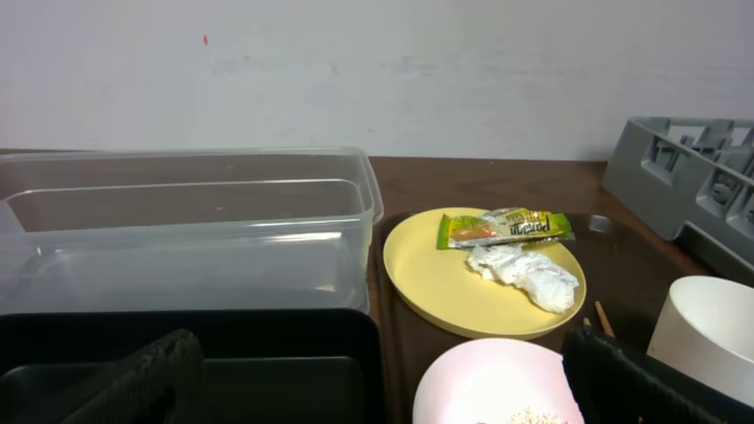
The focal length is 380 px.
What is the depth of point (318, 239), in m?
0.269
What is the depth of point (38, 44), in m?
0.499
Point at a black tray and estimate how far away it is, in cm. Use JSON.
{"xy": [291, 359], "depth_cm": 28.0}
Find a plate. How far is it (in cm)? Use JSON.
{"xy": [475, 306], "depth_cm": 33.3}
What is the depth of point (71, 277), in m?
0.275
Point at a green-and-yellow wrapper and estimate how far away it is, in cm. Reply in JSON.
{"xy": [511, 224], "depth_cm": 40.6}
